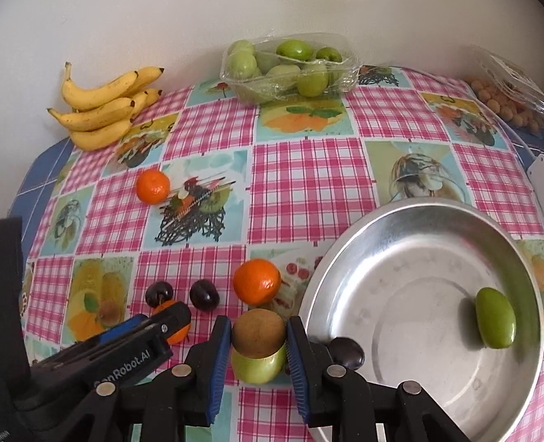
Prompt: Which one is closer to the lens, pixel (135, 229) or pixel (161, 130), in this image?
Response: Closer: pixel (135, 229)

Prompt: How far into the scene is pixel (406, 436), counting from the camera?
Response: It's roughly 4.4 centimeters from the lens.

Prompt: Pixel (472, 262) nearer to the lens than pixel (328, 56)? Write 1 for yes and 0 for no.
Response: 1

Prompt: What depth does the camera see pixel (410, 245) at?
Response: Pixel (410, 245) sits about 19.8 centimeters away.

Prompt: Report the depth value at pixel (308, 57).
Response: Looks like 30.5 centimeters.

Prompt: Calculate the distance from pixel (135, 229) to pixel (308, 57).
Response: 32.4 centimeters or so.

